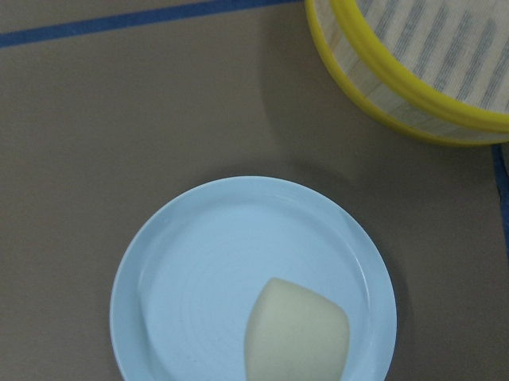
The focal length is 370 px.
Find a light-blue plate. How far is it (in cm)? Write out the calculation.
Location: (196, 266)
Edge pixels: (115, 278), (389, 278)
Apparent size = 389 - 115 = 274 px
Real size ≈ 17.5 cm
Distance = focal length · real size / apparent size = 370 · 17.5 / 274 = 23.6 cm
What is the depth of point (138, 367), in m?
0.24
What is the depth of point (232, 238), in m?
0.25
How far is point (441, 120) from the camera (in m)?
0.20
